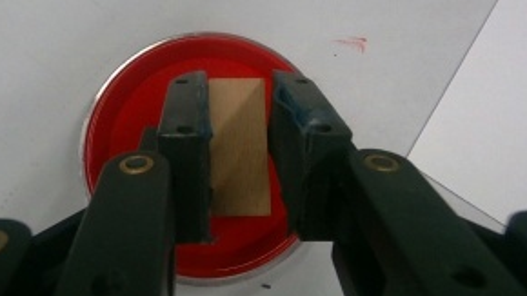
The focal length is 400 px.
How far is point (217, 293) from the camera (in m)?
0.13
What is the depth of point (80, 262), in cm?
5.3
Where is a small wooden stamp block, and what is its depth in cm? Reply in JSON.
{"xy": [238, 151], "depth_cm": 9.0}
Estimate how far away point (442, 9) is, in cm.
15.0
